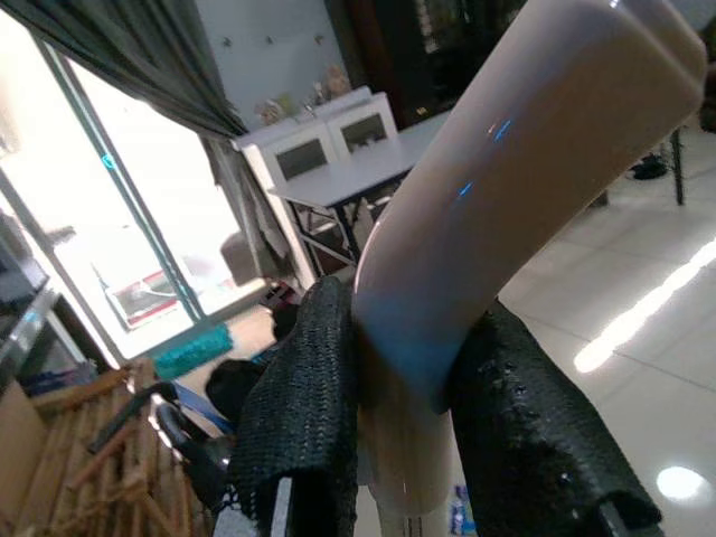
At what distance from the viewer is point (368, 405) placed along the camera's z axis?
0.280 feet

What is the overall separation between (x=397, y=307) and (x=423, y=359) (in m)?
0.010

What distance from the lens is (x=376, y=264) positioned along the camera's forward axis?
0.244 ft

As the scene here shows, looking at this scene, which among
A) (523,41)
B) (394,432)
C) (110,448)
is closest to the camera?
(523,41)

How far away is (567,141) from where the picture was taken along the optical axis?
59 mm

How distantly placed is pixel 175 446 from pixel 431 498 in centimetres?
108.4

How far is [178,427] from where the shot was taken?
3.505 ft

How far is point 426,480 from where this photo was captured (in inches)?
3.93

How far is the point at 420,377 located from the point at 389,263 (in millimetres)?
21

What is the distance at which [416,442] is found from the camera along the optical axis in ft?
0.294

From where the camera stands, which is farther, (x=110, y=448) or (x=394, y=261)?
(x=110, y=448)

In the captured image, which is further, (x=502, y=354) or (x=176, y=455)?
(x=176, y=455)

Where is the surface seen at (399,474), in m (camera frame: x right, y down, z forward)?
(0.009, 0.045, 0.098)

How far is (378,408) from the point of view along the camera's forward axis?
0.278 ft

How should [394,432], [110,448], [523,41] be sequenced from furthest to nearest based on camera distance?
[110,448] → [394,432] → [523,41]

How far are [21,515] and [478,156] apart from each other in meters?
1.168

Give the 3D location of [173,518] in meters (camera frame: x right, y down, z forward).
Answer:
(-0.390, 0.536, 0.955)

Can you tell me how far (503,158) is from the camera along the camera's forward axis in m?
0.061

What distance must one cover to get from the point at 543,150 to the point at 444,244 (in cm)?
1.8

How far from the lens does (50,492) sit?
0.919m

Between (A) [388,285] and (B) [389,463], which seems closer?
(A) [388,285]

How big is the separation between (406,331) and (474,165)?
0.092ft

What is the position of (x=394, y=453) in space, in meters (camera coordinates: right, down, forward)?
(0.007, 0.039, 0.093)
